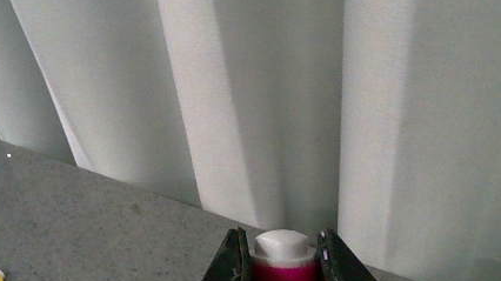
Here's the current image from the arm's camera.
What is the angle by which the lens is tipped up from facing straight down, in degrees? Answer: 55
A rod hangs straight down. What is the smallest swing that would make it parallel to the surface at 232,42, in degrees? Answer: 2
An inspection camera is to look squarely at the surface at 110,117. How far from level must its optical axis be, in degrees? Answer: 4
